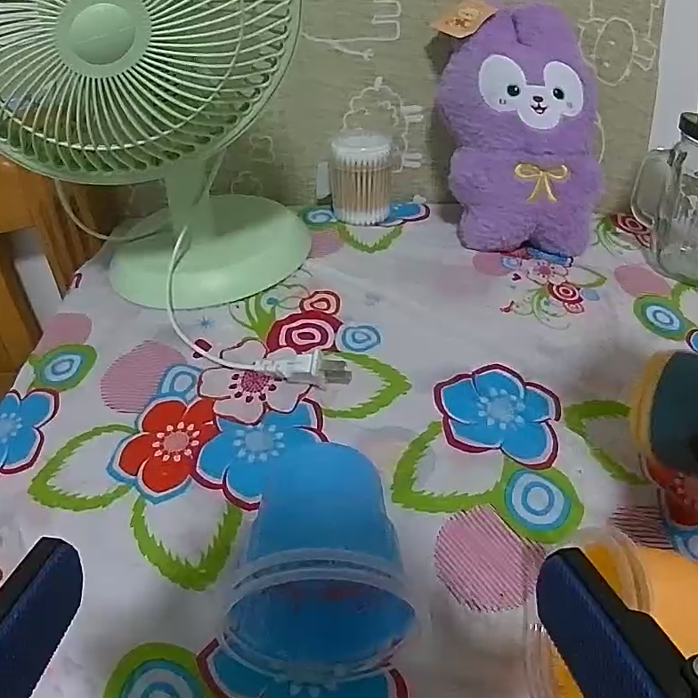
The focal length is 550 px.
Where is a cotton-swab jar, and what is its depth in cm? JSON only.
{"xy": [357, 152], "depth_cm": 44.1}
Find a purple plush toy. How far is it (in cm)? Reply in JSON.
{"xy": [515, 92], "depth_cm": 36.5}
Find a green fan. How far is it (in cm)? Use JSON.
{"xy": [120, 12], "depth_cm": 22.3}
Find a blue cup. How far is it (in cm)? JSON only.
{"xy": [318, 606], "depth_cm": 22.1}
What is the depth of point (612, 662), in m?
0.073
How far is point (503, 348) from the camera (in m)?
0.344
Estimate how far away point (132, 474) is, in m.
0.288
